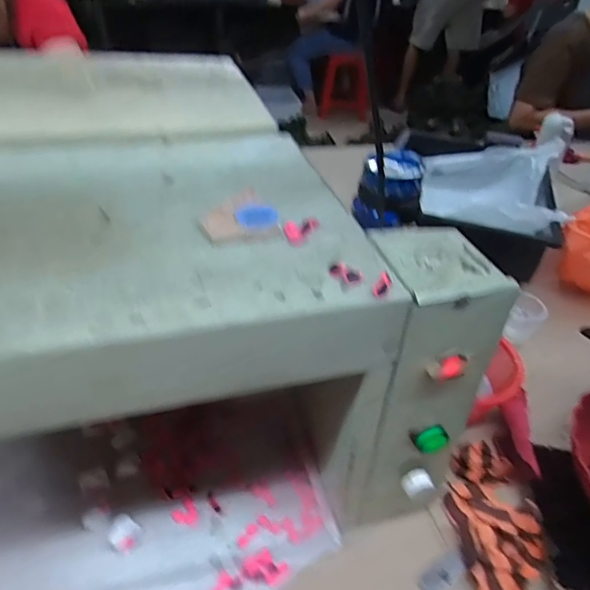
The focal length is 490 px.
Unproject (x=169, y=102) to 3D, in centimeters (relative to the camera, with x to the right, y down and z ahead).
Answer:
(-14.6, -22.5, 57.5)

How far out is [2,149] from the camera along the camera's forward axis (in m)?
0.461

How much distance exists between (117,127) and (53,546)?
40.8 centimetres

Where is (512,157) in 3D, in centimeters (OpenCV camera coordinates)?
(45.8, -29.0, 103.5)

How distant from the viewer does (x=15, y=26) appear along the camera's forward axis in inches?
40.68

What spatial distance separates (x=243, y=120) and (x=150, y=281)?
307 millimetres

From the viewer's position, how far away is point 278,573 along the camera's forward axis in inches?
17.62

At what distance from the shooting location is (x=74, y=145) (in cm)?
47.9

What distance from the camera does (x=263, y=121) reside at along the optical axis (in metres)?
0.553

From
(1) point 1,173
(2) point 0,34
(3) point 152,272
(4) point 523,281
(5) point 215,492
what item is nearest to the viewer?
(3) point 152,272

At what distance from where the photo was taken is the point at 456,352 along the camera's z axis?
356 millimetres

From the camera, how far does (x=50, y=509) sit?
17.43 inches

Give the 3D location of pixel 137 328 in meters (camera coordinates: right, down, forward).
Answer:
(-0.090, 0.019, 0.281)

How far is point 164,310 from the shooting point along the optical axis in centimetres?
29.1

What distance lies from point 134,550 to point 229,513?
89 mm

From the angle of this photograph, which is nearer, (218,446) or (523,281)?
(218,446)

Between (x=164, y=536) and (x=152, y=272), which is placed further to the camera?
(x=164, y=536)

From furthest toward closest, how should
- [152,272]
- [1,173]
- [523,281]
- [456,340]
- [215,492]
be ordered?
1. [523,281]
2. [215,492]
3. [1,173]
4. [456,340]
5. [152,272]

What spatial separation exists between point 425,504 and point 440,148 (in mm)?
824

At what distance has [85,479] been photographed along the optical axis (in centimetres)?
46.1

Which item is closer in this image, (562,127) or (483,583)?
(483,583)

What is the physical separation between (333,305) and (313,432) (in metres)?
0.260

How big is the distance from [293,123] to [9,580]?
248.0 cm
